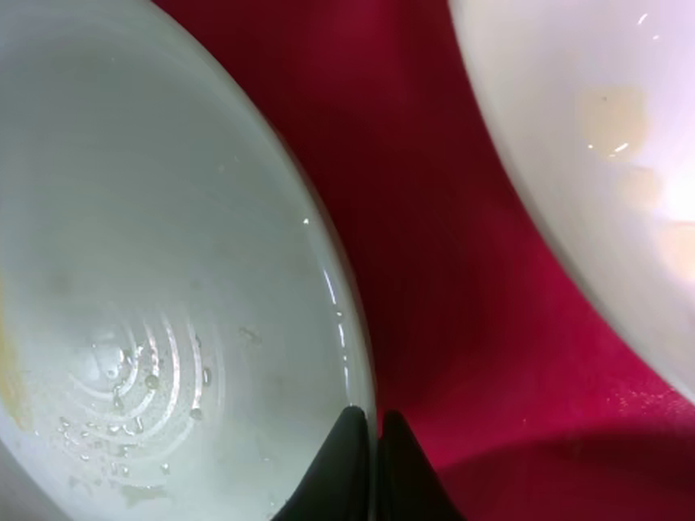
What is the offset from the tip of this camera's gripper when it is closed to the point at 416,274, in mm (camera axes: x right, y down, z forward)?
(10, -32, 3)

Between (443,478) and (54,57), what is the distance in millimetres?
141

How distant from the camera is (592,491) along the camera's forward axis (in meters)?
0.093

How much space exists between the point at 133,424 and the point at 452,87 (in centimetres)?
12.7

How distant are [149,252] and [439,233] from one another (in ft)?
0.252

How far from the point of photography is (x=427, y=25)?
0.086 metres

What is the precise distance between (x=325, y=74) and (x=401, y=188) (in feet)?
0.093

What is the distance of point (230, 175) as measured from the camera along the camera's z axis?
11.0 cm

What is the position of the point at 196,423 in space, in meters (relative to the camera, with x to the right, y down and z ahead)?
(-0.041, 0.045, 0.131)

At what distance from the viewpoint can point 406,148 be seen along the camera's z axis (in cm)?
9.3

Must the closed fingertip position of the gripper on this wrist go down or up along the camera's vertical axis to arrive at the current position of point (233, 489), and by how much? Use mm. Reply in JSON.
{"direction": "down", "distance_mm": 29}

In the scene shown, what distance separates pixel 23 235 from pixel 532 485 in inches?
6.03

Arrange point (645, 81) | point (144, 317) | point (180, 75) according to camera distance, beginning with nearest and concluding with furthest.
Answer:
1. point (645, 81)
2. point (180, 75)
3. point (144, 317)

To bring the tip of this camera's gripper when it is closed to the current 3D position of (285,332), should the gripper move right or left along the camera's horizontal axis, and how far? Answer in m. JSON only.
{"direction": "left", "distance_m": 0.019}

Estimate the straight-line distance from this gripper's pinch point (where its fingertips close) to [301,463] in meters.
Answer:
0.034

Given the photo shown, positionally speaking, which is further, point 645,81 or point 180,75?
point 180,75

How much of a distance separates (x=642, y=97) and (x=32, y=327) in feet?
0.560

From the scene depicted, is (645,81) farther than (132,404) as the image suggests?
No

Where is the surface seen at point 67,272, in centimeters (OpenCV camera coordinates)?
(-8.1, 0.4, 13.9)

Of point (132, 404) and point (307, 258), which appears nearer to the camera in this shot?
point (307, 258)

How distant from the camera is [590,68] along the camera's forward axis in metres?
0.065

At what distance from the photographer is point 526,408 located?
0.311ft

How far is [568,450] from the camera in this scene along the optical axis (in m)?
0.093

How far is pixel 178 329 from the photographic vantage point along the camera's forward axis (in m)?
0.127

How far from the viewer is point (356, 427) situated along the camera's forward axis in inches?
3.24

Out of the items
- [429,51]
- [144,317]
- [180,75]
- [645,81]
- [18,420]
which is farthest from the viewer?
[18,420]

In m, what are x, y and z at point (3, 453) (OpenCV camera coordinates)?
(-0.119, 0.067, 0.168)
